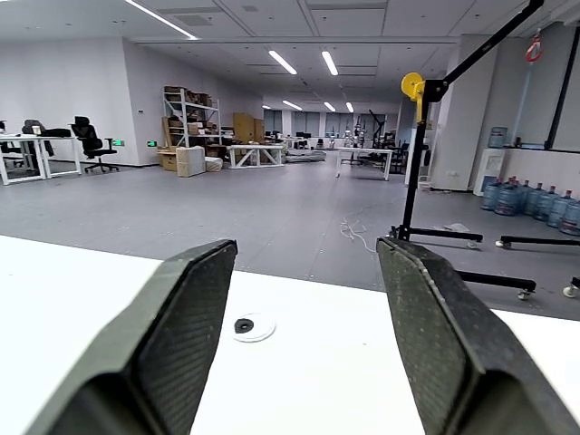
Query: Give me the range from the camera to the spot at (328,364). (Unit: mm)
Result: Somewhere near 306 millimeters.
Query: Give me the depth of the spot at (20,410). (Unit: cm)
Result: That's 23.7 centimeters.
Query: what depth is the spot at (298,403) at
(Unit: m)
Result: I'd estimate 0.261 meters.
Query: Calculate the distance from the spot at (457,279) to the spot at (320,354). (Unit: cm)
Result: About 28.7 centimeters.
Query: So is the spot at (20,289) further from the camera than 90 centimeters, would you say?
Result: No
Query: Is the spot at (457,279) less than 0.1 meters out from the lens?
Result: Yes
